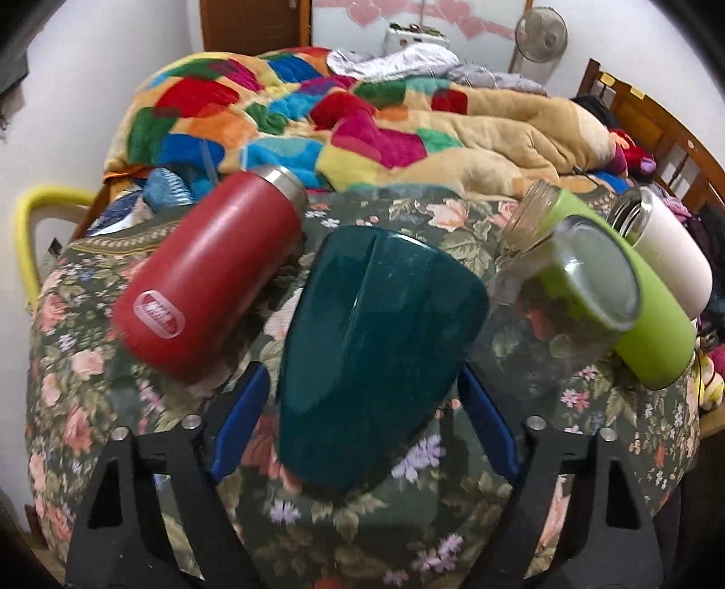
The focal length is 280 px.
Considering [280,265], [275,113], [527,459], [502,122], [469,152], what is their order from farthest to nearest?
[275,113], [502,122], [469,152], [280,265], [527,459]

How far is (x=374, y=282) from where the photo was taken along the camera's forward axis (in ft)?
0.260

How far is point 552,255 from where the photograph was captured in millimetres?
85

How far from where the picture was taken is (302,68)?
58.5 cm

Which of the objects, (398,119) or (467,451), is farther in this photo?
(398,119)

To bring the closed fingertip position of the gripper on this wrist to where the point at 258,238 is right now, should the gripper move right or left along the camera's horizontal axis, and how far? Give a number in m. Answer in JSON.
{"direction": "left", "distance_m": 0.051}

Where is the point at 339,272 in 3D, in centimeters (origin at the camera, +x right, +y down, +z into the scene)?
(-0.8, -0.6, 8.6)

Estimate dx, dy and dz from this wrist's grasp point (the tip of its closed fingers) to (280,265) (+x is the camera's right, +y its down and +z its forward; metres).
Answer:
(-0.048, -0.050, 0.025)

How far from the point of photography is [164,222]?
0.312 meters

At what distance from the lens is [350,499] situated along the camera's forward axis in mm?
106

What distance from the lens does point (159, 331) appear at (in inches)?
3.58

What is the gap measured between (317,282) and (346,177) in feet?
0.967

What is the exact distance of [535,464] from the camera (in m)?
0.051

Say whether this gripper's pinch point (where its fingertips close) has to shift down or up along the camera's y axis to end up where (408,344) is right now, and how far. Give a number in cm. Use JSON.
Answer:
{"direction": "up", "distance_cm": 1.9}

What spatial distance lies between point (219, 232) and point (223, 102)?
17.95 inches

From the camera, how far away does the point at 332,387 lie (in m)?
0.082

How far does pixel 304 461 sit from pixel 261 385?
34 mm

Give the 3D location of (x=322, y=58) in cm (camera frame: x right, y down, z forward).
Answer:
(-12.6, -70.6, 61.6)

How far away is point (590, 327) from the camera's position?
0.075 metres

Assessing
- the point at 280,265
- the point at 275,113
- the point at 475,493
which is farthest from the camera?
the point at 275,113

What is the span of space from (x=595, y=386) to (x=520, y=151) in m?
0.468

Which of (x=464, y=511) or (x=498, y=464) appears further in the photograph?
(x=464, y=511)

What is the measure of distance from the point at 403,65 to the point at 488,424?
842 millimetres

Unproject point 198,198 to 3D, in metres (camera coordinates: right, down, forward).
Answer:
(-0.244, -0.138, 0.341)

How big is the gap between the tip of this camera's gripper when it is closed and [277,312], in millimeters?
60

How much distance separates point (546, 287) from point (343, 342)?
0.077 m

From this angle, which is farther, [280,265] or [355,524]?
[280,265]
